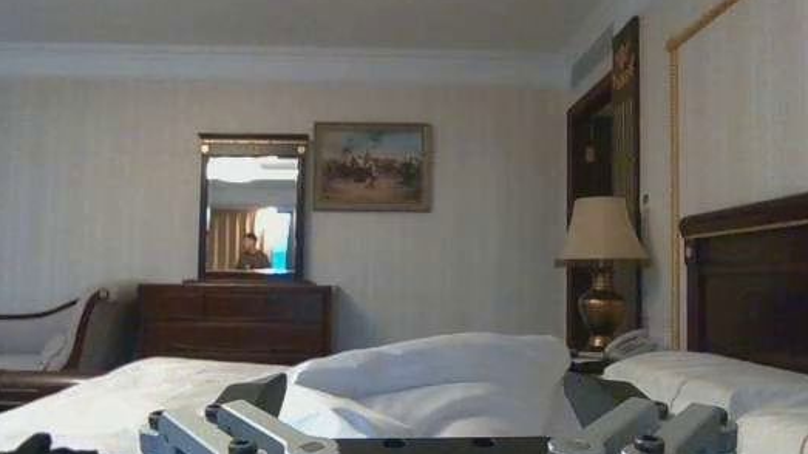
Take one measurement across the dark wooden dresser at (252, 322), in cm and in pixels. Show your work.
Real size ≈ 110.3 cm
Edge pixels: (141, 322), (331, 322)
Size in pixels = 331 - 141 = 190 px
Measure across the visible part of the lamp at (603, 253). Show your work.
Real size ≈ 57.2 cm
Edge pixels: (590, 199), (621, 321)
Size in pixels = √((621 - 590)² + (321 - 199)²) = 126 px
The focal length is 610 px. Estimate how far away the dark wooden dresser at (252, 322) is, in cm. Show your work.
Distance from the camera = focal length × real size / size in pixels = 610 × 110.3 / 190 = 354.1 cm
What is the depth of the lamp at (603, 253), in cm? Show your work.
Distance from the camera = focal length × real size / size in pixels = 610 × 57.2 / 126 = 276.9 cm
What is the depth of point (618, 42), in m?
3.135
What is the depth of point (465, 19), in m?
3.595
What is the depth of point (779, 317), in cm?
181.4
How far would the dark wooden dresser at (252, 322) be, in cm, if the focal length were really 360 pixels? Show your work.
Distance from the camera = focal length × real size / size in pixels = 360 × 110.3 / 190 = 209.0 cm
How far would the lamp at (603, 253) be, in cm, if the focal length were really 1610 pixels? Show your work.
Distance from the camera = focal length × real size / size in pixels = 1610 × 57.2 / 126 = 730.9 cm
